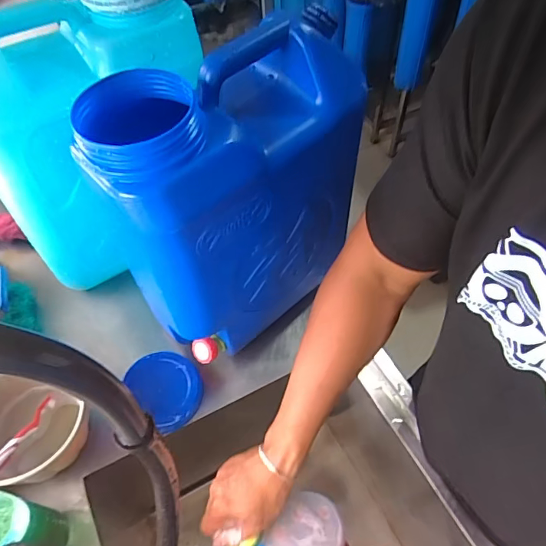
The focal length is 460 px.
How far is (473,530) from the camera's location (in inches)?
22.82

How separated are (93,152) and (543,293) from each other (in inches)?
14.24

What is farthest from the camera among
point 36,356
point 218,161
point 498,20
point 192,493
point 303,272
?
point 192,493

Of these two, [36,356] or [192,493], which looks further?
[192,493]

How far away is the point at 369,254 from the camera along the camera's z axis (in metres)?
0.457

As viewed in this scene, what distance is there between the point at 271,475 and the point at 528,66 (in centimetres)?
45.1

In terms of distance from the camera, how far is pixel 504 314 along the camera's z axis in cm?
31.3

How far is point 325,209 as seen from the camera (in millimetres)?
619

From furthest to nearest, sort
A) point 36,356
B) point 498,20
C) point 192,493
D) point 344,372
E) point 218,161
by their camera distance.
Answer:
1. point 192,493
2. point 344,372
3. point 218,161
4. point 498,20
5. point 36,356

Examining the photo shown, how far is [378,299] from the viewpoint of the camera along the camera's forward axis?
1.567 feet

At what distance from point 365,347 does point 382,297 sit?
6.0 cm

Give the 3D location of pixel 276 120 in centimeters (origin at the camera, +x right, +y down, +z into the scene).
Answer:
(0.4, -16.3, 50.3)

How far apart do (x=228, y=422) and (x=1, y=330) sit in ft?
2.624

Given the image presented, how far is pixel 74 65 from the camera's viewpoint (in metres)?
0.573

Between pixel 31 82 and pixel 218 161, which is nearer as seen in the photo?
pixel 218 161

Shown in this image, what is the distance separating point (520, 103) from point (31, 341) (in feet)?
0.895

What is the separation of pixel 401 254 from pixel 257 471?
300mm

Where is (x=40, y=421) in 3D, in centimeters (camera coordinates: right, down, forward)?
(-32.9, 21.0, 64.4)

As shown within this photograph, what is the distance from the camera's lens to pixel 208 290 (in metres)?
0.552

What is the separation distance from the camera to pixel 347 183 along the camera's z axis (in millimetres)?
625

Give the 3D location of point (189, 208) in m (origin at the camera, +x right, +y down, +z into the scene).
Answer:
(-0.080, -0.062, 0.446)

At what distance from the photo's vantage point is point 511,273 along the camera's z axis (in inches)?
11.49

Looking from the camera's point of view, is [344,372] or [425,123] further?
[344,372]
